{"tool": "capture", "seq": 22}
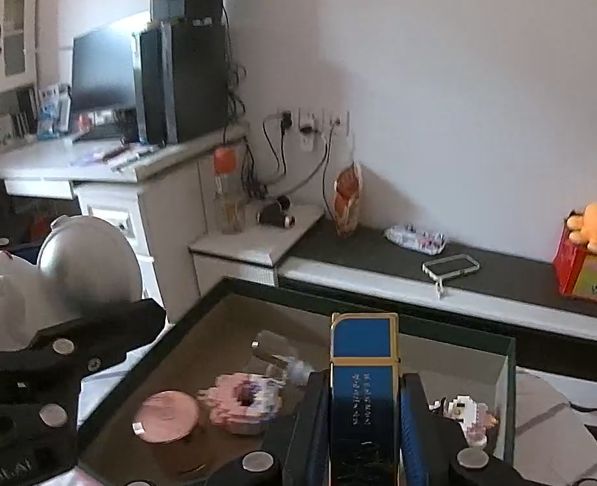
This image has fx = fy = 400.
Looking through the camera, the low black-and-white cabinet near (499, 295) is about 94.9 cm away.
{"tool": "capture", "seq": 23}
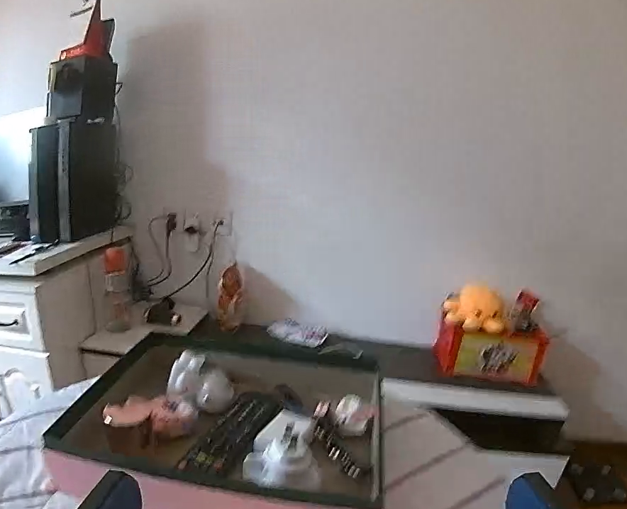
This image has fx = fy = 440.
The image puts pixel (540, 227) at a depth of 131.2 cm.
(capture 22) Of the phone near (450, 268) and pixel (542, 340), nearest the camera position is pixel (542, 340).
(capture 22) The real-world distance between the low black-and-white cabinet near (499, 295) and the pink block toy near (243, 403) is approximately 87.9 cm.
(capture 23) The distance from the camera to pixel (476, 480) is 34.8 cm.
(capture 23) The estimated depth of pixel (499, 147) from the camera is 128.7 cm.
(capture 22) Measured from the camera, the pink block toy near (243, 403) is 27.8 cm away.
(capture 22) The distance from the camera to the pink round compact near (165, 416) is 23.7 cm.
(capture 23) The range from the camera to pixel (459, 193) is 132.8 cm.
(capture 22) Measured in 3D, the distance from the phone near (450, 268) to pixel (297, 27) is 88.4 cm.
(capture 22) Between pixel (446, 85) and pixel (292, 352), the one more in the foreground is pixel (292, 352).
